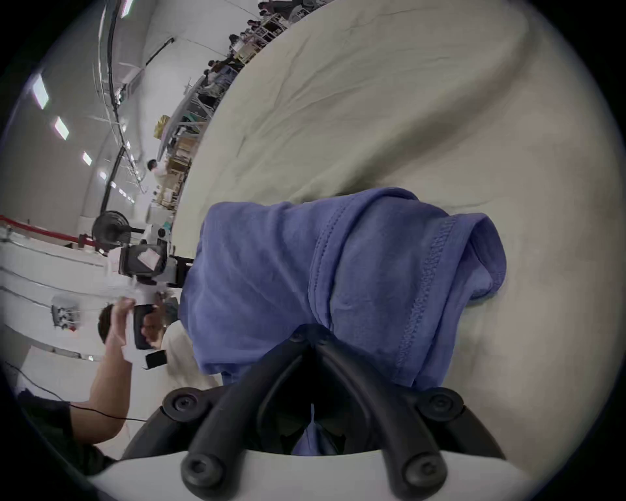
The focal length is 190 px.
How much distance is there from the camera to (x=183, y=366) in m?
0.27

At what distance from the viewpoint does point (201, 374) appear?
0.27 m

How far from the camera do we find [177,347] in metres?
0.30

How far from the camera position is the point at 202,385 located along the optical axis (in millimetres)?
256
